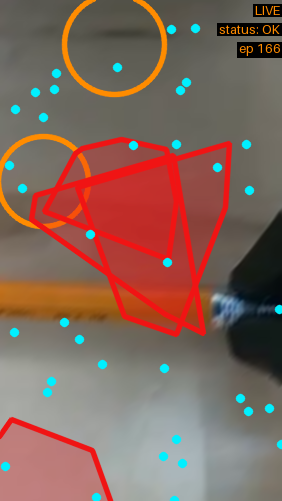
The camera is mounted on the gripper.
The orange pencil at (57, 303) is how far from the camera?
10.2cm
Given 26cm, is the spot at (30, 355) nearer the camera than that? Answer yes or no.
Yes
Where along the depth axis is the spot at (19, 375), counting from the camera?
10.6cm
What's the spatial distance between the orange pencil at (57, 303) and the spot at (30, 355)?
1.3cm
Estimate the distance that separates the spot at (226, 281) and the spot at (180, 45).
4.8cm
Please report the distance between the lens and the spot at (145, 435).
10.2cm
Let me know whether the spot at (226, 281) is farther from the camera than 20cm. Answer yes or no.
No
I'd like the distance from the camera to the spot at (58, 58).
11.8cm
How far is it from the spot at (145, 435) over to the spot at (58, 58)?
7.7cm
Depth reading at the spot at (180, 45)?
11.7cm
